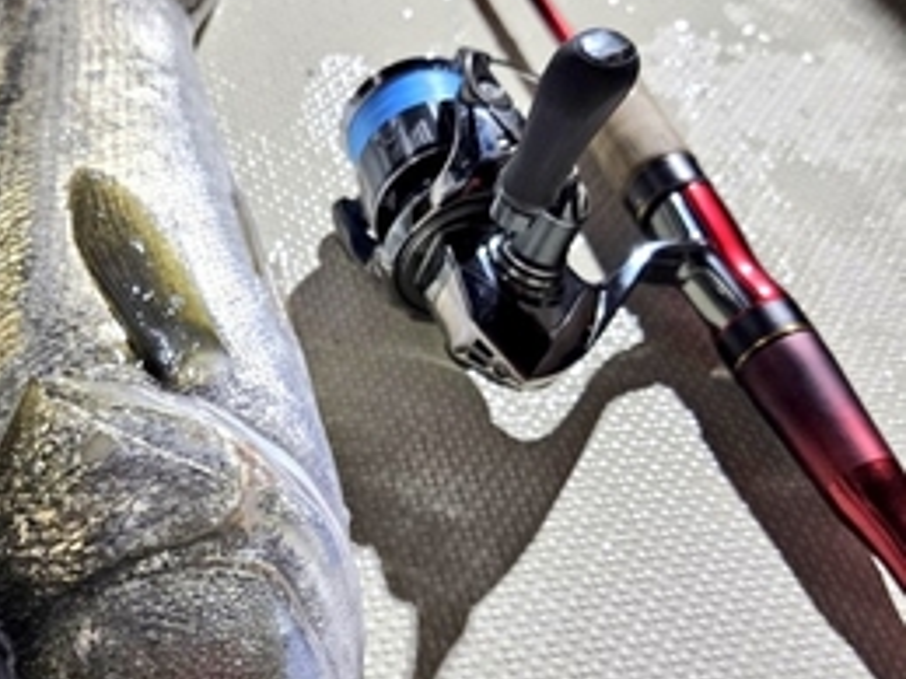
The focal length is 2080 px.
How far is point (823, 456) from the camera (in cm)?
66.9
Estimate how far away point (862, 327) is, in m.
0.784
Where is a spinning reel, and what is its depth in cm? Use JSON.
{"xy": [491, 204], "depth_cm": 68.0}
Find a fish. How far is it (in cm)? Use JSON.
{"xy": [103, 449], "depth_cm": 56.5}
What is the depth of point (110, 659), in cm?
52.9
